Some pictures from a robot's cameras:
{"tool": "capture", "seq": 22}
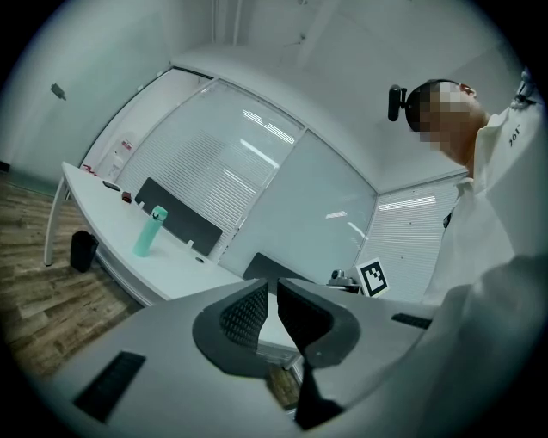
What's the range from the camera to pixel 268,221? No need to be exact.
~1107 mm
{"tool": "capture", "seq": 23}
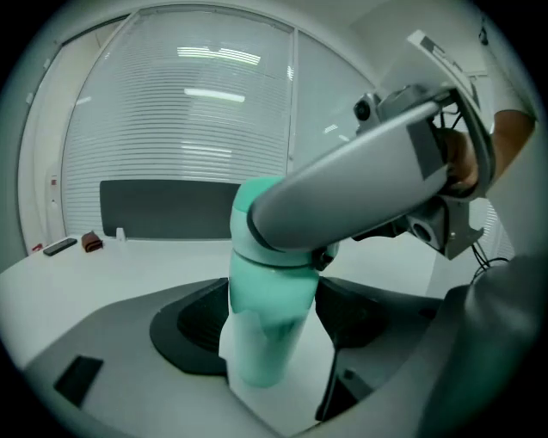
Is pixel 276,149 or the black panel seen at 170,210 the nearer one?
the black panel seen at 170,210
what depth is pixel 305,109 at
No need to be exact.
~617 mm
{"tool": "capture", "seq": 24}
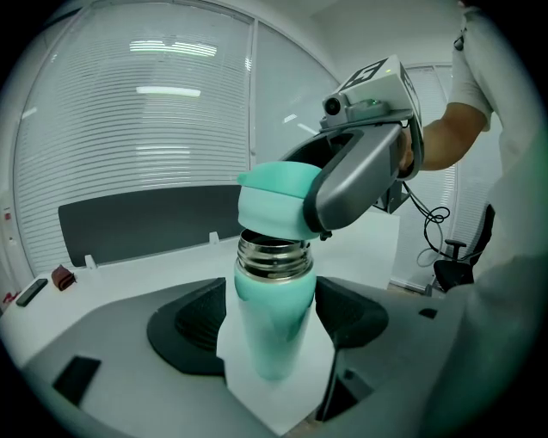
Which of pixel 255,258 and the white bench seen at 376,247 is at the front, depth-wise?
pixel 255,258
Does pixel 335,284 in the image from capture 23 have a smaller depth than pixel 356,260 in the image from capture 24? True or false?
true
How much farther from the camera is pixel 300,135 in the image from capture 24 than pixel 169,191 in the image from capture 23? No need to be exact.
383 mm
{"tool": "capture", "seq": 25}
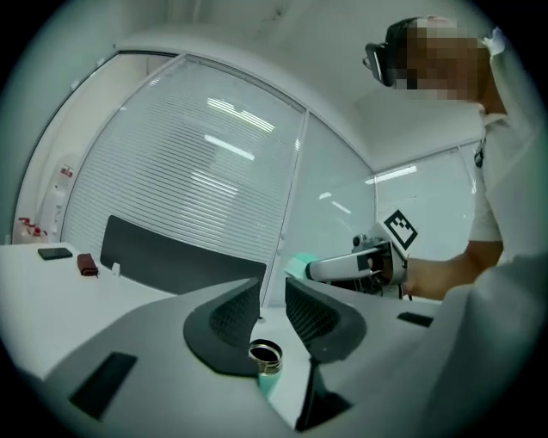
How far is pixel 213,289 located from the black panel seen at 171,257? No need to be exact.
~582 mm
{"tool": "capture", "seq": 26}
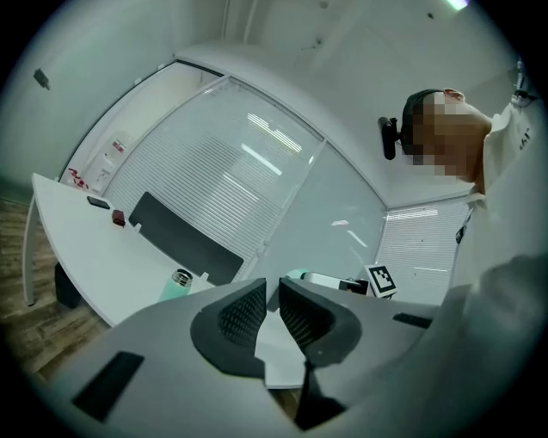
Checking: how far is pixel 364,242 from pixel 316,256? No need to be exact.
~694 mm
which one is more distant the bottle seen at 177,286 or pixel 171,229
pixel 171,229
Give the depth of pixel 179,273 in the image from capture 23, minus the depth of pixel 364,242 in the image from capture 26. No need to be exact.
-983 mm
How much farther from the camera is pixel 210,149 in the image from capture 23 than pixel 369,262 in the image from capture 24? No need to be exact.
126 mm
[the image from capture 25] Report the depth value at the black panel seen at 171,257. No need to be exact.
~478 mm
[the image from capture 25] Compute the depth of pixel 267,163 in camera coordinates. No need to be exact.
~786 mm
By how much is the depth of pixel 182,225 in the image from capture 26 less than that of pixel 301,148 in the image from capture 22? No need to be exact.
535 mm
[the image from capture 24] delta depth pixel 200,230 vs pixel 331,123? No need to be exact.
~396 mm
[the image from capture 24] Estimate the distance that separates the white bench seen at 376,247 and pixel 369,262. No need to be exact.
~125 mm
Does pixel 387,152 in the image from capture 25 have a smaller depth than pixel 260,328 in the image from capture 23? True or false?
false
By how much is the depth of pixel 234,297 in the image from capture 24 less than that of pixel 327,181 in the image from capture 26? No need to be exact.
900 mm
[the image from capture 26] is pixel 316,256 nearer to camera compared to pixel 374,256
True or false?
true
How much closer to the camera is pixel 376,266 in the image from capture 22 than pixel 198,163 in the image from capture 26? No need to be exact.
604 mm
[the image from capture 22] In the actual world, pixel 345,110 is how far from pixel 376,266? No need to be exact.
~2275 mm
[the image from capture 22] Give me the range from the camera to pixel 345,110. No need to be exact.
~1447 mm
